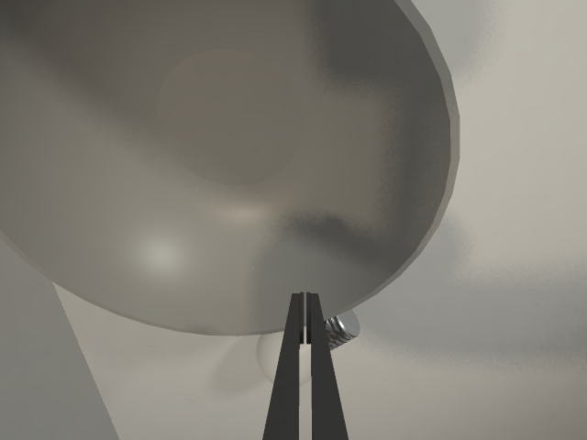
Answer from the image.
[request] how far from the bowl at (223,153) are the gripper tips right now
[reply] 10 centimetres.
[request] left or right of the jaws: the point at (388,38)
[reply] Right.
[request] Camera distance of the point at (15,223)?
[reply] 15 centimetres.
[request] how far to the point at (410,384) from the fingertips
[reply] 29 centimetres.
[request] how far is the point at (15,223) off the gripper centerline, left or right?
[reply] 12 centimetres left.
